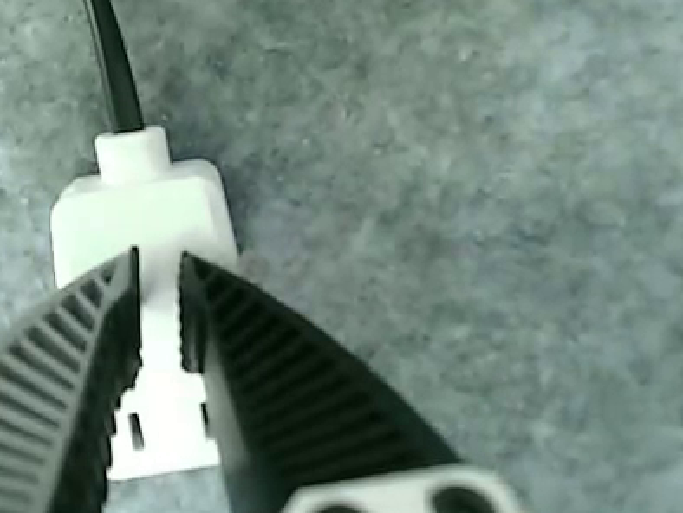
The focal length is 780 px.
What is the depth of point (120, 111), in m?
0.117
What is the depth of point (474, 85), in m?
0.121
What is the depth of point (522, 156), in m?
0.124
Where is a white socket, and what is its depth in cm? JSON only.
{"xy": [144, 215], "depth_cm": 12.2}
